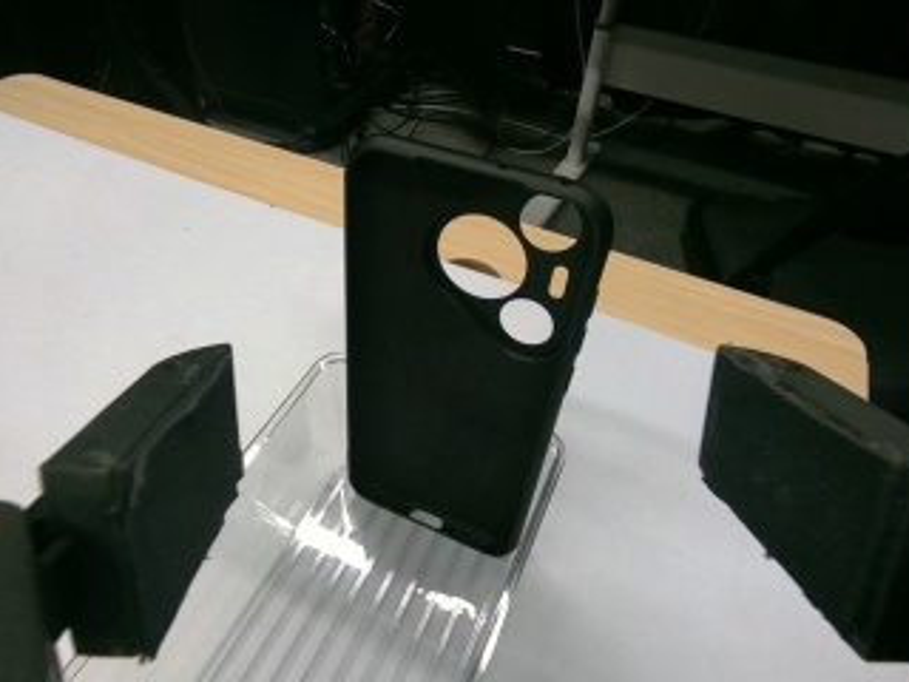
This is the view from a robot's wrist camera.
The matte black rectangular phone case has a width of 7.6 centimeters.
